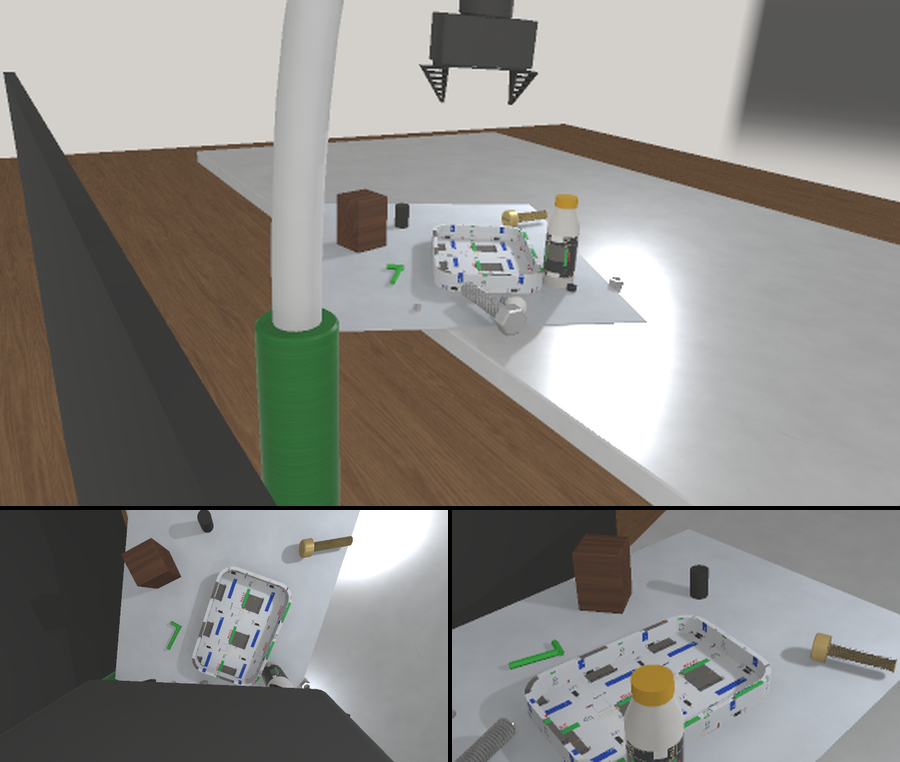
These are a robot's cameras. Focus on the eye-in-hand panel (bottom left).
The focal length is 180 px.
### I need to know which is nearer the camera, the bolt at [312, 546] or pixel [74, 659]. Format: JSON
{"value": "bolt at [312, 546]"}

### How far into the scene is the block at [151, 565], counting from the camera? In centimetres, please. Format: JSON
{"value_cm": 27.4}

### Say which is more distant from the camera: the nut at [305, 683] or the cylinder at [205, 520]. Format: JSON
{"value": "nut"}

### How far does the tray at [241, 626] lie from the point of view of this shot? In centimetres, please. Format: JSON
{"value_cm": 36.4}

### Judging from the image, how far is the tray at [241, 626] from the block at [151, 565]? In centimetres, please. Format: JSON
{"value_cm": 19.6}

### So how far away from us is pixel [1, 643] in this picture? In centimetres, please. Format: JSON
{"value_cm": 38.3}

